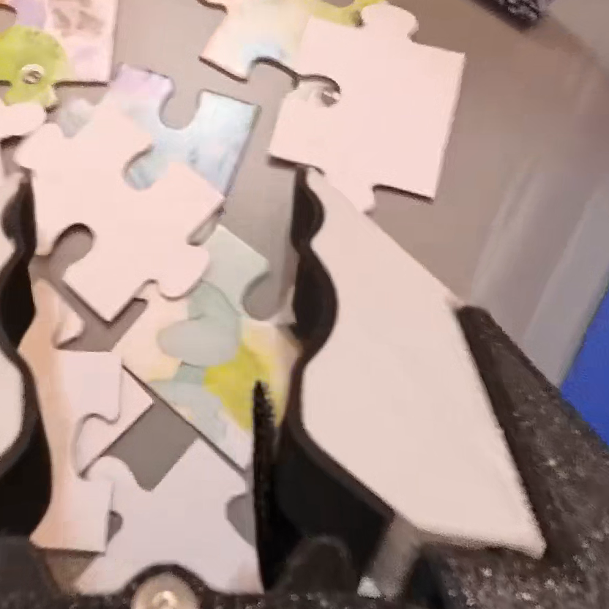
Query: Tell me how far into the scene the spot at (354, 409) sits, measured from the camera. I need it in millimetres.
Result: Depth: 80 millimetres.
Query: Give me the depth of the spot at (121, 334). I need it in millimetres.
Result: Roughly 155 millimetres from the viewpoint.
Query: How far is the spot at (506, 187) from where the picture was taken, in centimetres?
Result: Somewhere near 18 centimetres.
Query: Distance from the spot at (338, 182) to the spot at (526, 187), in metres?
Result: Approximately 0.05 metres.
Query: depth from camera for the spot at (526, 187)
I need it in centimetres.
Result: 18 centimetres.
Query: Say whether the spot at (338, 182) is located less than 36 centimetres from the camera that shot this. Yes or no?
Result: Yes
